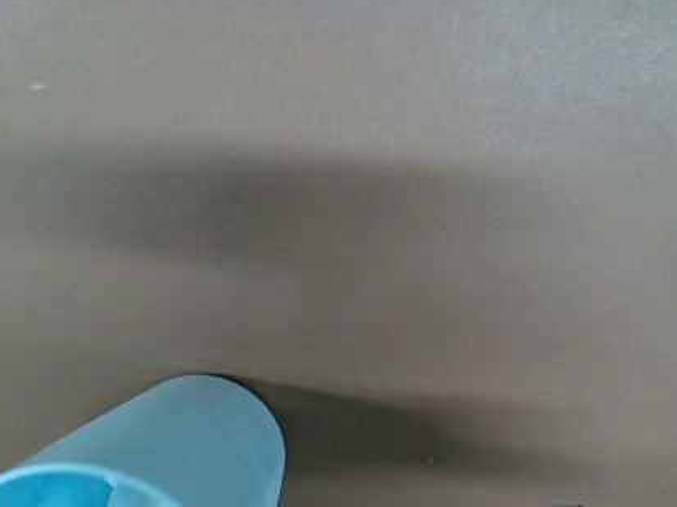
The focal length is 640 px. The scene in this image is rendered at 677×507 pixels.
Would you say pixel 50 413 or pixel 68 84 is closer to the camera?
pixel 68 84

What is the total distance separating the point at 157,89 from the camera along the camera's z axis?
20.9 centimetres

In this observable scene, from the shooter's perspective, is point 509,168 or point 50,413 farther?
point 50,413

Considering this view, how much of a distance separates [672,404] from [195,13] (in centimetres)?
19.7

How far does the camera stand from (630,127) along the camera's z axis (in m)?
0.185

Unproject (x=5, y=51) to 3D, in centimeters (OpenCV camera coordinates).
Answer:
(-10.3, -6.3, 21.5)

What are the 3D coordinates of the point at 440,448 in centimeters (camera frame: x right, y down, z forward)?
(3.6, 6.8, 21.7)

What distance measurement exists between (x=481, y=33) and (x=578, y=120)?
1.53 inches

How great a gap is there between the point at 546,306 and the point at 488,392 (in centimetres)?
3.5

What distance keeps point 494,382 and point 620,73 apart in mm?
105

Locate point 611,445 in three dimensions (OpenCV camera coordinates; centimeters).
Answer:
(9.3, 6.6, 20.6)

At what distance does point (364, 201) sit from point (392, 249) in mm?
18

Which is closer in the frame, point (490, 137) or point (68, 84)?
point (490, 137)

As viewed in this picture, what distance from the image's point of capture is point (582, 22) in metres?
0.181

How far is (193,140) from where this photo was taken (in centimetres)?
21.0

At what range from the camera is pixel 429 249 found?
20.3cm

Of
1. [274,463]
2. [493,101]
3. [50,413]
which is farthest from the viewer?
[50,413]

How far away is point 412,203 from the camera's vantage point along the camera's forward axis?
20.1 centimetres

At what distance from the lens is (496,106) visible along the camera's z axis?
0.625 feet

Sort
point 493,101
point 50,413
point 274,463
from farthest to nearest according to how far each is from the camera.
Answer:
1. point 50,413
2. point 274,463
3. point 493,101

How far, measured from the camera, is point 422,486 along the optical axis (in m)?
0.222

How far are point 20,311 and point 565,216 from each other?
189 millimetres

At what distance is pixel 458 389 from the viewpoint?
212mm
